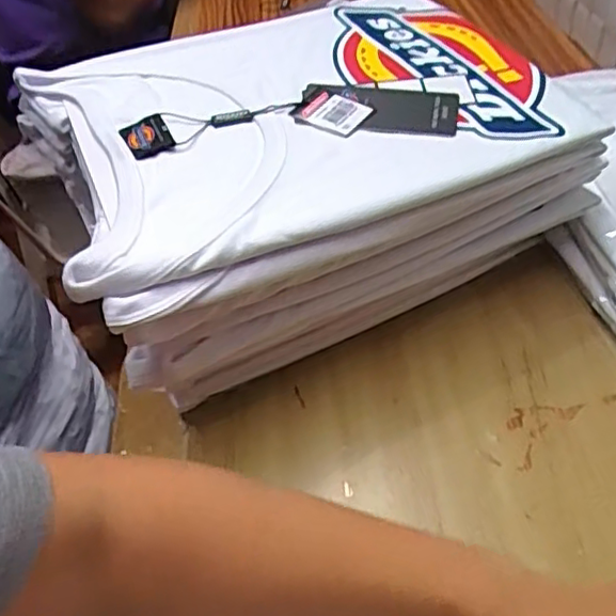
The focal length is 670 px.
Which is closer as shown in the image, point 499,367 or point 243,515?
point 243,515

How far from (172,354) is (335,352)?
14.2 centimetres

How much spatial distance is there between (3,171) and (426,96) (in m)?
1.00

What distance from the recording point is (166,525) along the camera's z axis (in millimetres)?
284

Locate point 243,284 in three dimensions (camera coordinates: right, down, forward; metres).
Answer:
(-0.036, -0.013, 0.370)

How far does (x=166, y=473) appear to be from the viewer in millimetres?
291

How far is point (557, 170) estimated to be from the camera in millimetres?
454

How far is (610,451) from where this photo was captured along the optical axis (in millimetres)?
418

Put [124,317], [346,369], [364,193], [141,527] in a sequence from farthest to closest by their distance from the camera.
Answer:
[346,369], [364,193], [124,317], [141,527]

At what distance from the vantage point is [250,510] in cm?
29.3

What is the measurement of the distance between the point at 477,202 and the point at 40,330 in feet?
1.87

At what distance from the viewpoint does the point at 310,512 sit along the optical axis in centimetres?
29.9

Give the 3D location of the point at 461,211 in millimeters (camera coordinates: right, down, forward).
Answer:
(101, -63, 438)

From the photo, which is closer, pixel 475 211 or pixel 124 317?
pixel 124 317

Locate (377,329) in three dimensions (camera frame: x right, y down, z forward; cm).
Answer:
(5.2, 1.6, 50.1)

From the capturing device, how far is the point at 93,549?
0.902ft

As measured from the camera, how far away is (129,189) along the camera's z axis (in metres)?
0.40

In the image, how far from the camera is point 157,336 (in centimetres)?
35.9

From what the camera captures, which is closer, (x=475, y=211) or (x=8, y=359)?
(x=475, y=211)

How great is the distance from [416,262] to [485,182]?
0.224 ft

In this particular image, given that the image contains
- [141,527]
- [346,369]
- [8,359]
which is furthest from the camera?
[8,359]

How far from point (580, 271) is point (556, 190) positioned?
6.6 cm

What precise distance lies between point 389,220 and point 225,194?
0.10m
